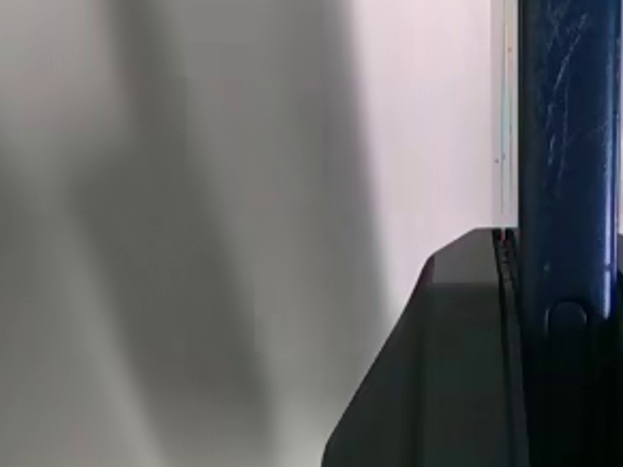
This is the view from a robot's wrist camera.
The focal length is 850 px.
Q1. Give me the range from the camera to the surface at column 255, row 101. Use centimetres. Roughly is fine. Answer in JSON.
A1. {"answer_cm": 14}

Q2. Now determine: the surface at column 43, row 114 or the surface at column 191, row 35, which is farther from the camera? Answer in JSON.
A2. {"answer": "surface at column 191, row 35"}

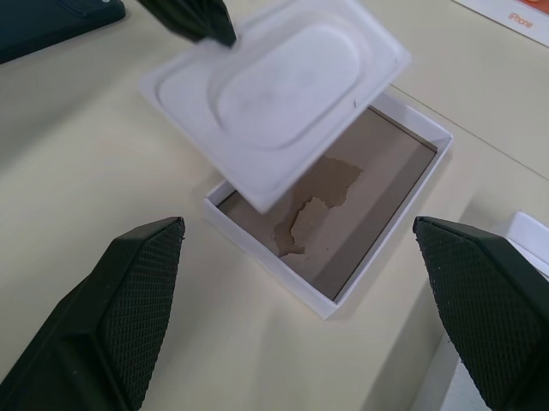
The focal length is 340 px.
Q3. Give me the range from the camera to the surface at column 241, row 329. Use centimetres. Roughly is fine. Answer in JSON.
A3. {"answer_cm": 16}

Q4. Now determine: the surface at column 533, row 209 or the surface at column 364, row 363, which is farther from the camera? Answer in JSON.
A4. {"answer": "surface at column 533, row 209"}

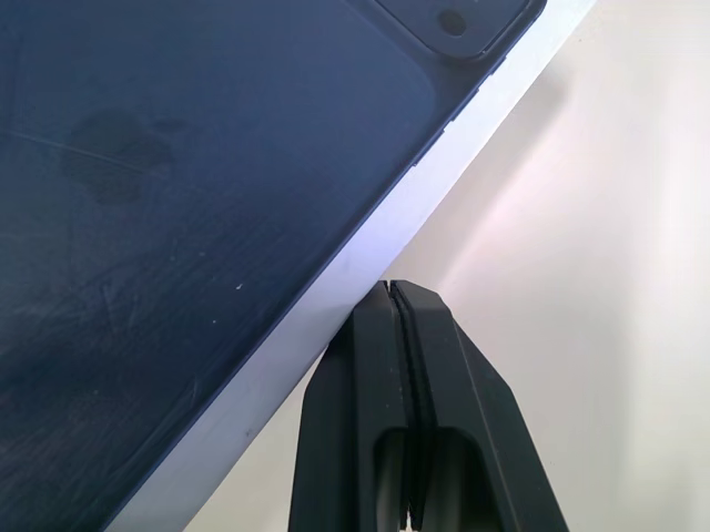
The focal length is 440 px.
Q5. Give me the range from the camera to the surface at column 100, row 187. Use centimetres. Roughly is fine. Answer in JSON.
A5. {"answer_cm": 9}

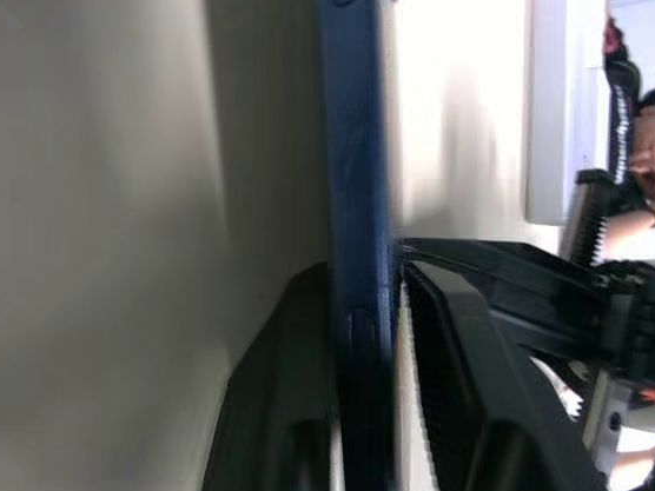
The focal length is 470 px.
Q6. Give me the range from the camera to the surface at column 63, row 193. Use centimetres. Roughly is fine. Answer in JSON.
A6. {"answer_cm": 6}

